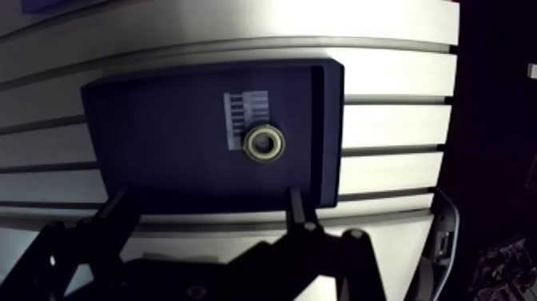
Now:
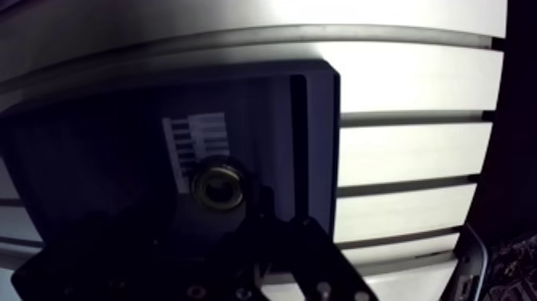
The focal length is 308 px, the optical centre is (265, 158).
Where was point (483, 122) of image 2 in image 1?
[445, 104]
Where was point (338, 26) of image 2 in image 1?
[343, 37]
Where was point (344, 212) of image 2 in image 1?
[347, 169]
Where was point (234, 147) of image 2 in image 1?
[273, 115]
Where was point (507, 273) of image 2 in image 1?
[494, 276]
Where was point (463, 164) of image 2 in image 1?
[431, 135]
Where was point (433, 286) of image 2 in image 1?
[415, 237]
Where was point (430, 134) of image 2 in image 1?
[405, 112]
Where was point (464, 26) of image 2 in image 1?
[428, 38]
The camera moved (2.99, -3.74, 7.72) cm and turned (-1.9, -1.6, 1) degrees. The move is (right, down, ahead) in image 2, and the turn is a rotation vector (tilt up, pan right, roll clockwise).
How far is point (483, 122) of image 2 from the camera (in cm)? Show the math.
Match in image 1: (445, 104)
Lens distortion: too large to triangulate
Estimated depth ≈ 16.9 cm
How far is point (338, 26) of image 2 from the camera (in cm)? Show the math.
Match in image 1: (343, 37)
Lens distortion: too large to triangulate
Estimated depth ≈ 15.0 cm
